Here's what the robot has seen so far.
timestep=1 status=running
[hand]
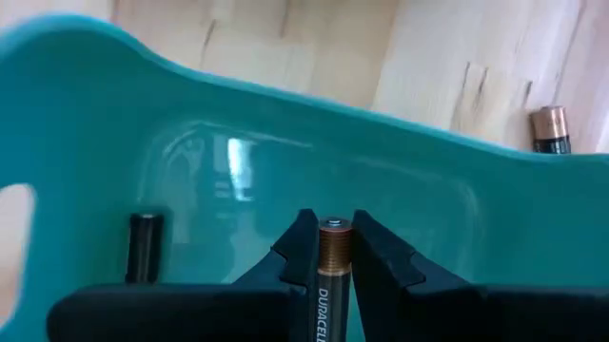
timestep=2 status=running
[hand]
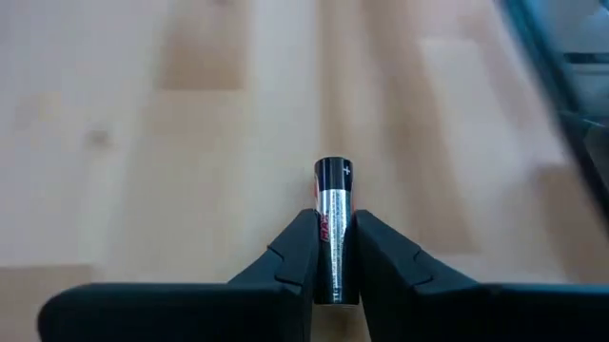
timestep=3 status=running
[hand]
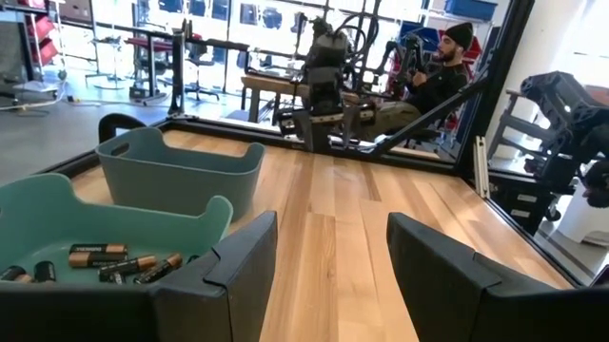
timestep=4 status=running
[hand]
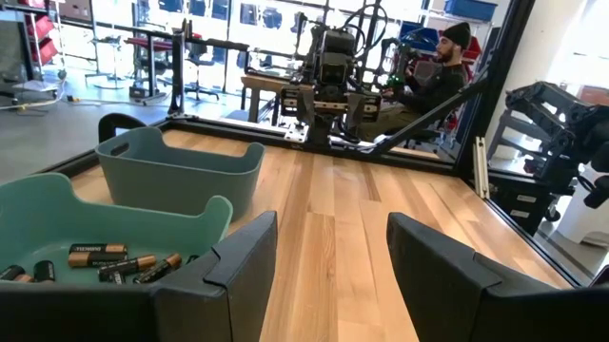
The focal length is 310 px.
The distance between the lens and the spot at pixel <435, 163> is 0.783 m.
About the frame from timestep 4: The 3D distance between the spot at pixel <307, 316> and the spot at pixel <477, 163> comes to 0.585 m.
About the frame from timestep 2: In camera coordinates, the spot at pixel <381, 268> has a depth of 0.073 m.
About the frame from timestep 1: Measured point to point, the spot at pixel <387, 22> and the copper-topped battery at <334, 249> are 0.121 m apart.
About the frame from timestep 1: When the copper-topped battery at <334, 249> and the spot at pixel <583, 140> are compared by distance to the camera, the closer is the copper-topped battery at <334, 249>.
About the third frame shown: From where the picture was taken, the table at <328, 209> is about 0.499 m away.
